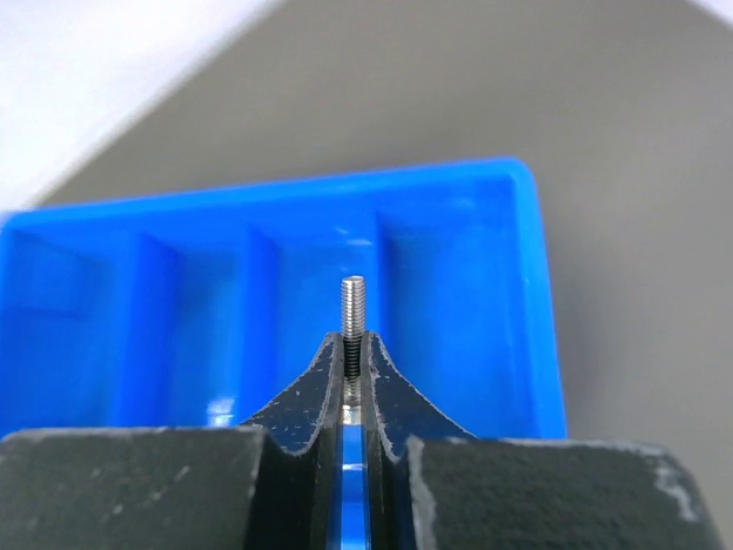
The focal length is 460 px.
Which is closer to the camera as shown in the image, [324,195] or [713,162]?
[324,195]

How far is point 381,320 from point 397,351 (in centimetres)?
3.1

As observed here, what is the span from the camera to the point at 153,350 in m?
0.323

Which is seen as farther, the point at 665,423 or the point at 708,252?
the point at 708,252

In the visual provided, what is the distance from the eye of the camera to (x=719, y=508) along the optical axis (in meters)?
0.256

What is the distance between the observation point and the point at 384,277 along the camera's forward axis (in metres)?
0.315

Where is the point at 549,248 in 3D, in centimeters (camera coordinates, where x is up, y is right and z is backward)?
(1.8, 12.5, -31.4)

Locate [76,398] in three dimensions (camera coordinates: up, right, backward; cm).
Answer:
(-9.5, -22.2, -34.8)

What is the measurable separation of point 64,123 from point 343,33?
0.960 feet

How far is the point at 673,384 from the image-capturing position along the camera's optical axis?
0.276 meters

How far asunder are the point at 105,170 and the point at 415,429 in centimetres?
43.0

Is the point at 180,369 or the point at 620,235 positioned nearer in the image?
the point at 620,235

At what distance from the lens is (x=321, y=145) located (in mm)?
372

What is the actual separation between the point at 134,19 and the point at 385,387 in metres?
0.471

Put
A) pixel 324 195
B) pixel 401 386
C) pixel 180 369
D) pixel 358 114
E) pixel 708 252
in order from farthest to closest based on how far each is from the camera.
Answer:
pixel 358 114 → pixel 180 369 → pixel 708 252 → pixel 324 195 → pixel 401 386

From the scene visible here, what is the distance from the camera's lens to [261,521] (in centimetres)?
3.1

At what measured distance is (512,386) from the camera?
0.289 metres

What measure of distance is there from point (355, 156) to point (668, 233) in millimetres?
227

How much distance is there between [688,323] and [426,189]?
186 millimetres

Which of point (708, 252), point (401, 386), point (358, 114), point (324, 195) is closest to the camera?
point (401, 386)

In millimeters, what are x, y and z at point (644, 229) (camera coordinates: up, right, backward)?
(30, 185, -305)

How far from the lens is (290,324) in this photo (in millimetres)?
331

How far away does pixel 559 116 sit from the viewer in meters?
0.338
